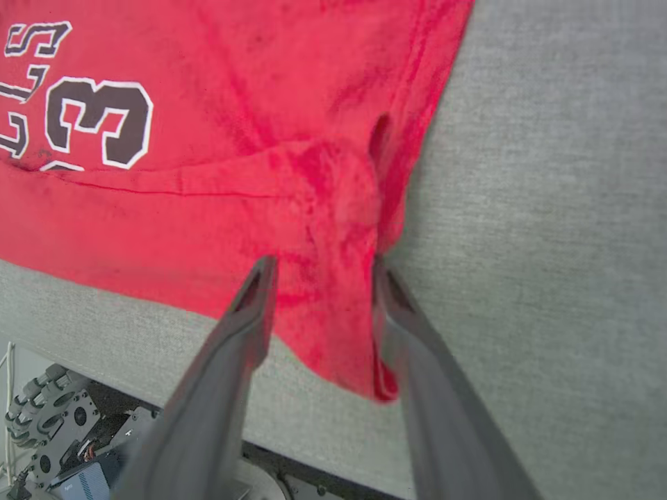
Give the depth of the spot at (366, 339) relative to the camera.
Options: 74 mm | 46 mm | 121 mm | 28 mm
121 mm
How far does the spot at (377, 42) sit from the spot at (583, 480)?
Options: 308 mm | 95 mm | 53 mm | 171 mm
171 mm
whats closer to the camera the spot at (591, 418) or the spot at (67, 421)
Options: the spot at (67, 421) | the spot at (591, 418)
the spot at (591, 418)
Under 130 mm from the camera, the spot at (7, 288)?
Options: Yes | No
No
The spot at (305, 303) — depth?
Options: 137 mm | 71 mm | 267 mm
137 mm
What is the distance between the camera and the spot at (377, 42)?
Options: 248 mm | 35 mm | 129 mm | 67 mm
129 mm
